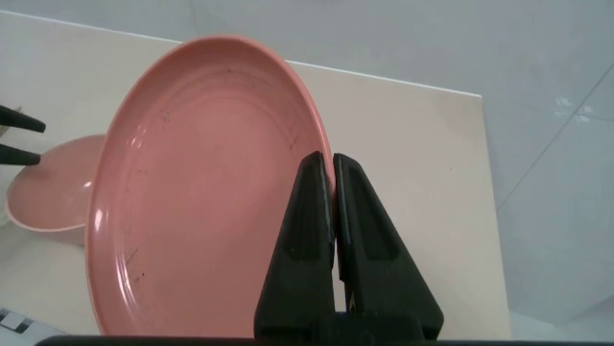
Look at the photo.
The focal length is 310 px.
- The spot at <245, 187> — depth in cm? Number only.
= 16.7
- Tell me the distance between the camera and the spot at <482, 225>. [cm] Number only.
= 40.8
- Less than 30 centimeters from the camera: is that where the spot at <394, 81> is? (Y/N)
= N.
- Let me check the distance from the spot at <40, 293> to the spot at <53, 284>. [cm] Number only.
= 1.3
